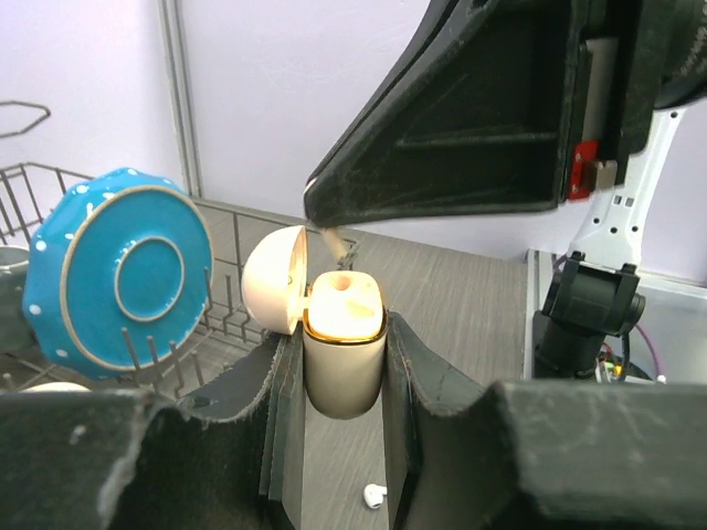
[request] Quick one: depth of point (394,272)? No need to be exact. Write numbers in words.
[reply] Seventy centimetres
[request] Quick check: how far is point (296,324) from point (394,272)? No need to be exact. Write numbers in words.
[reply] Fifty-eight centimetres
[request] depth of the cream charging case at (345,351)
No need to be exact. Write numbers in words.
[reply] Eleven centimetres
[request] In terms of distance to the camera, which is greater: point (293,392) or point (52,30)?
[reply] Point (52,30)
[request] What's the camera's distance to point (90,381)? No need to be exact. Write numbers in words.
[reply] Forty-four centimetres
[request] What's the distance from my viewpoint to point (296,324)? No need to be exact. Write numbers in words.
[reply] Twelve centimetres
